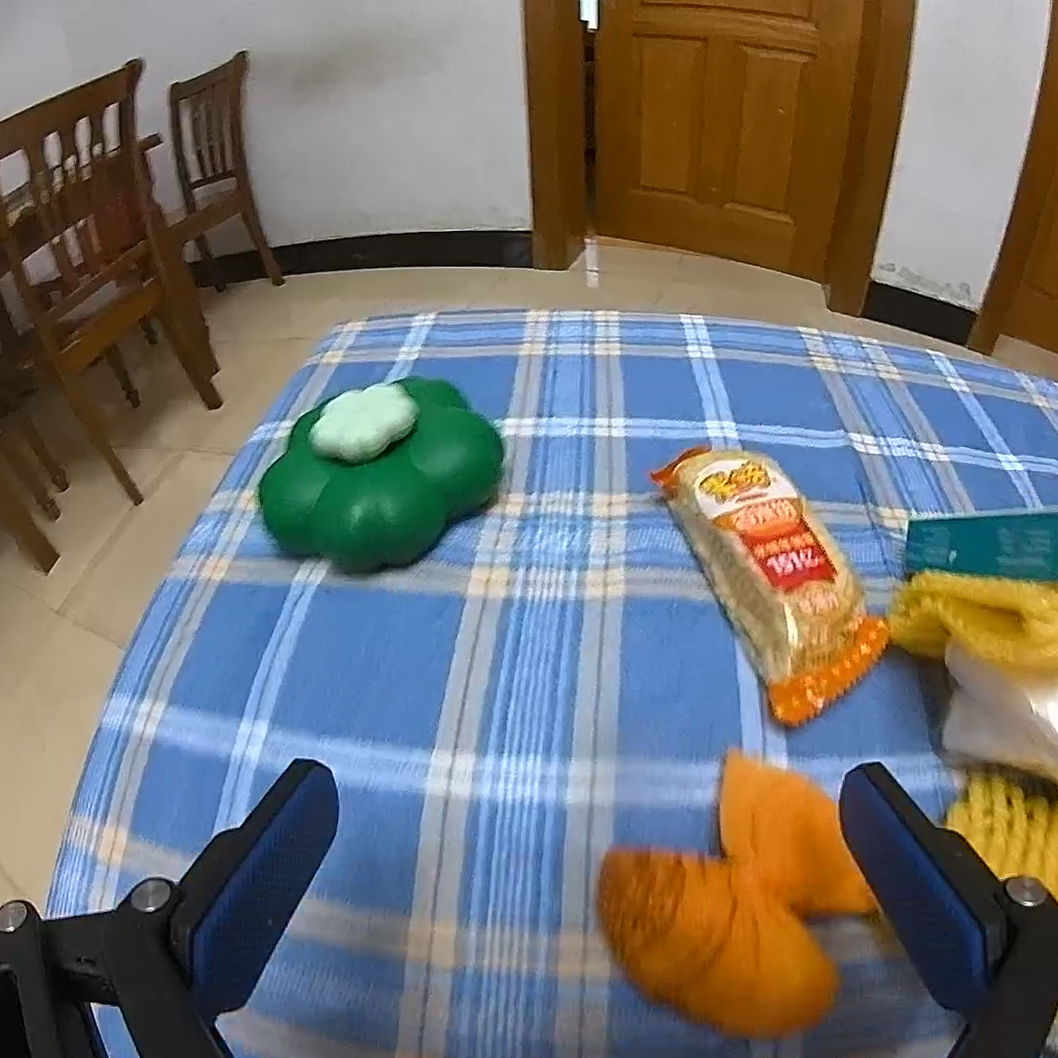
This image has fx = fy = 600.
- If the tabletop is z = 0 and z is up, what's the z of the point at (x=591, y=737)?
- Its height is 0.000 meters.
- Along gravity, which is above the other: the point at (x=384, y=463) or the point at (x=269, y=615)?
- The point at (x=384, y=463) is higher.
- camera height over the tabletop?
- The camera is at 0.155 meters.
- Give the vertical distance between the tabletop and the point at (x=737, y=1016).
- It's 0.017 meters up.
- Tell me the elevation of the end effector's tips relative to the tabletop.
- I'd estimate 0.030 meters.
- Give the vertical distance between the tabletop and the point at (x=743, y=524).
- Its height is 0.022 meters.
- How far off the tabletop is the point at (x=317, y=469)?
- It's 0.027 meters up.
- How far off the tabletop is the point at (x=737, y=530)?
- Its height is 0.021 meters.
